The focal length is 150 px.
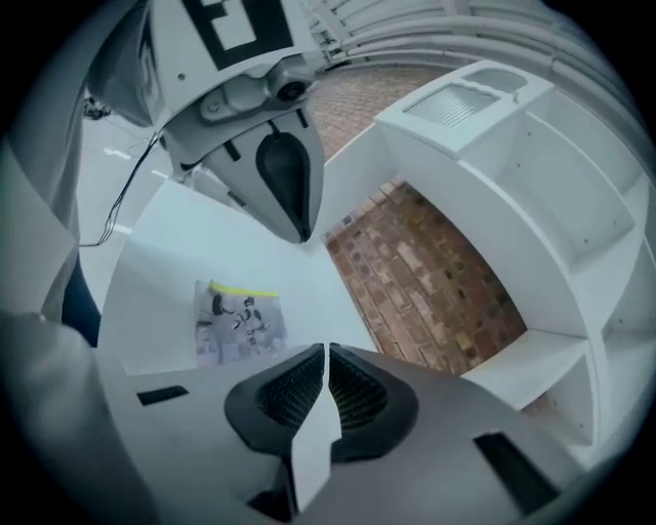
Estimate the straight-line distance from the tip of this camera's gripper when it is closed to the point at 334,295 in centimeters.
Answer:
46.0

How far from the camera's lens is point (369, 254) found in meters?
0.623

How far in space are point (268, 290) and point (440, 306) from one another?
0.524 metres

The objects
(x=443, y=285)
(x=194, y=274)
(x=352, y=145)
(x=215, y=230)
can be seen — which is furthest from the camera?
(x=443, y=285)

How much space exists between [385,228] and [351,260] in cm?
20.4

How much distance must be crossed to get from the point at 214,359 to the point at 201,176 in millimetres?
995

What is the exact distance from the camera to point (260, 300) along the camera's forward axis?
315mm

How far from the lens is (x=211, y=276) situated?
254 mm

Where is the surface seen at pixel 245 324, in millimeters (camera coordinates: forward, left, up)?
(253, 150, -106)

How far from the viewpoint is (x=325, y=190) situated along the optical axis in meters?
0.508

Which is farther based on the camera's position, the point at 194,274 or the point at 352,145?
the point at 352,145

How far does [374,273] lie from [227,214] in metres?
0.549

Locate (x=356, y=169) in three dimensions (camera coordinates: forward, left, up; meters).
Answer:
(0.476, -0.098, 0.335)

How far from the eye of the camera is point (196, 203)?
1.015ft

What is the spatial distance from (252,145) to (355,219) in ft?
2.194

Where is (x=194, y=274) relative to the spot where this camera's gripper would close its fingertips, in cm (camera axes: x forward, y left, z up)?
(12.0, 23.4, 4.0)

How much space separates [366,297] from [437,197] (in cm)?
43.2

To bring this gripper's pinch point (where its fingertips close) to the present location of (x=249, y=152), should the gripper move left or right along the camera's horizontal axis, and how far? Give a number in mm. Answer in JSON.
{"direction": "left", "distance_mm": 40}

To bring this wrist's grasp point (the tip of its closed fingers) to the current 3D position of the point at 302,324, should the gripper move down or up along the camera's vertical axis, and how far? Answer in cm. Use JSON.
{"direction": "down", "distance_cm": 9.2}

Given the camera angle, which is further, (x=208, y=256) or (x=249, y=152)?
(x=208, y=256)

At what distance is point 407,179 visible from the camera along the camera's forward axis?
0.504 m

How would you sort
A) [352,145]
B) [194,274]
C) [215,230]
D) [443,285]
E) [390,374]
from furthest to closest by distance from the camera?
[443,285], [352,145], [215,230], [194,274], [390,374]

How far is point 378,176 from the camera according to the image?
1.744 feet

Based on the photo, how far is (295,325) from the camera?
1.153ft

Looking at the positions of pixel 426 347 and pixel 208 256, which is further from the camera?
pixel 426 347

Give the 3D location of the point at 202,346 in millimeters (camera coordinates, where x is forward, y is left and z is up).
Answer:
(174, 184, -116)

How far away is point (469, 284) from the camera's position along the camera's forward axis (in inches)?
15.32
